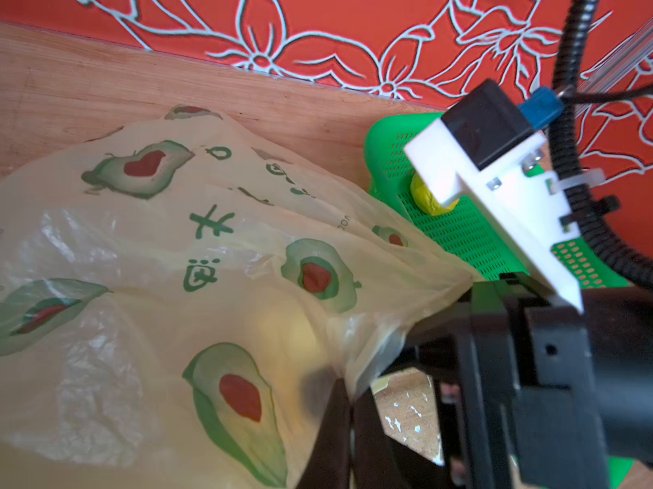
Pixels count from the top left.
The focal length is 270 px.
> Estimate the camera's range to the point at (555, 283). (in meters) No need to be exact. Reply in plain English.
The point at (555, 283) sits 0.08 meters from the camera.
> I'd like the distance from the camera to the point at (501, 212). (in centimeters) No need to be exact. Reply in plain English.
Seen from the camera, the point at (501, 212) lies at a depth of 9 centimeters.
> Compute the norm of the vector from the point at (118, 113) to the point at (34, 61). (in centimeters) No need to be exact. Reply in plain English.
In the real scene, the point at (118, 113) and the point at (34, 61) are separated by 11 centimeters, point to point.
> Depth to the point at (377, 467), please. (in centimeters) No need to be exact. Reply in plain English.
Relative to the camera, the point at (377, 467) sits at a depth of 6 centimeters.
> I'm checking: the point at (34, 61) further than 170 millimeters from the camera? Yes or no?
Yes.
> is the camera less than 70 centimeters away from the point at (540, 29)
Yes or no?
Yes.
